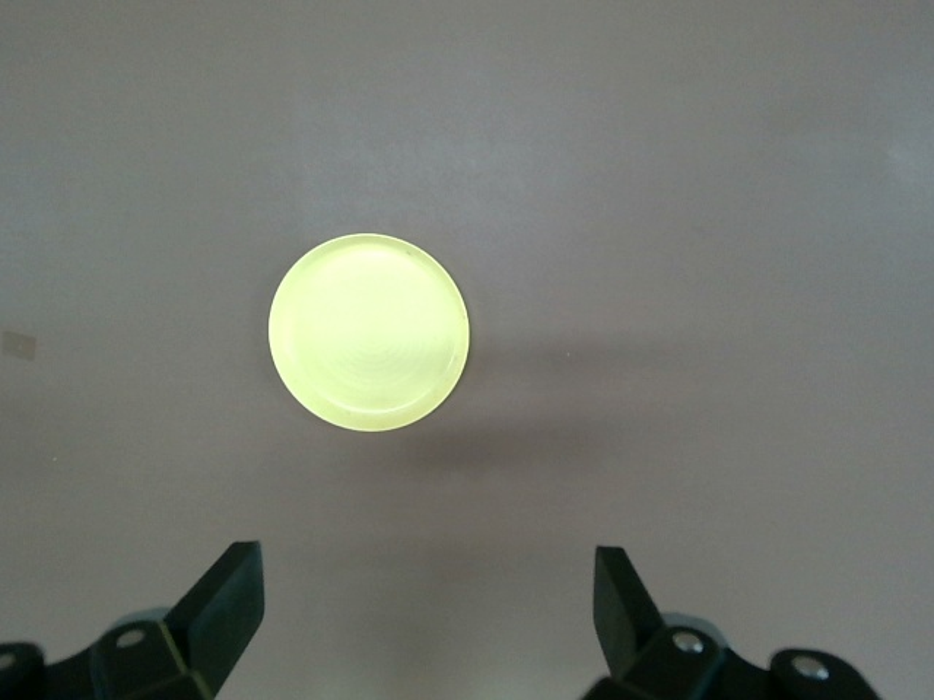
the yellow plate at [368, 314] L/R of the fingertips: left
vertical error from the tool axis to the yellow plate at [368, 314], wrist view (millimeters; use signs: + is up): 52
